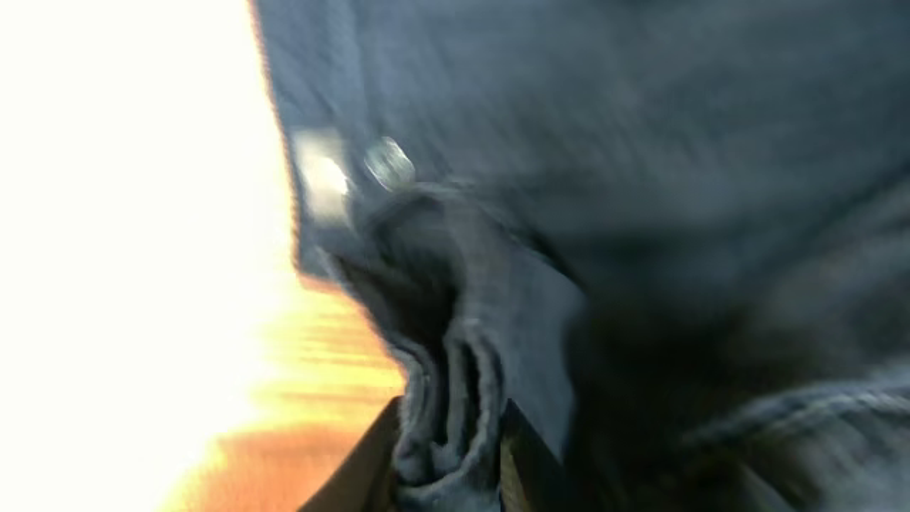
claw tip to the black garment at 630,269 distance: 182 millimeters.
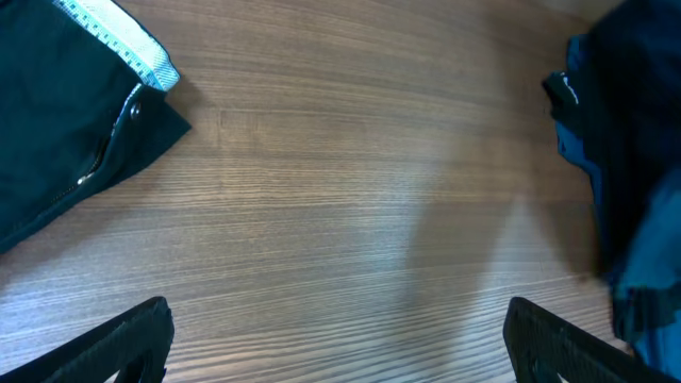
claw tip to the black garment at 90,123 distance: 231 millimeters.
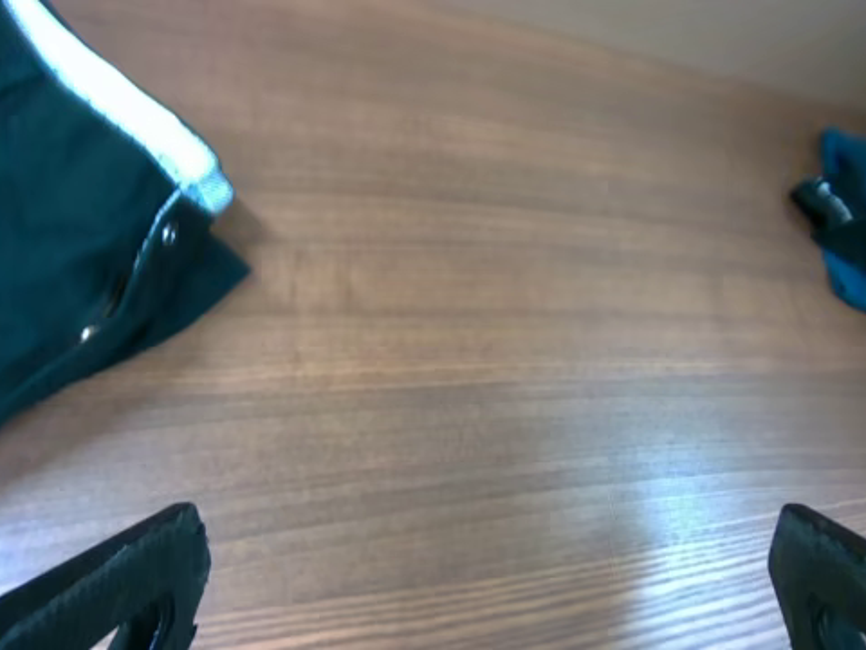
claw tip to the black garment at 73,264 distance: 256 millimeters.
